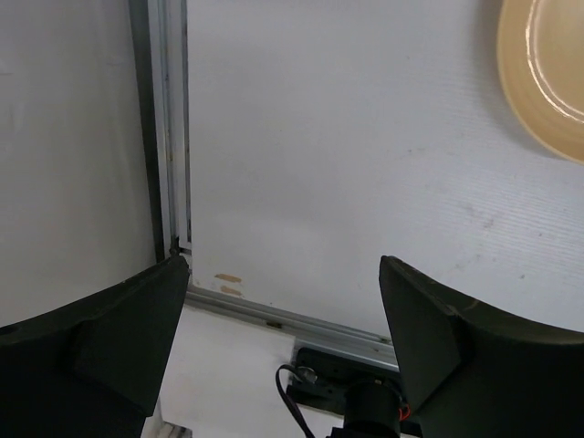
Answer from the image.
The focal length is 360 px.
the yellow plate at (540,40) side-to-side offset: Right: 17 cm.
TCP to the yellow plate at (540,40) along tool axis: 16 cm.
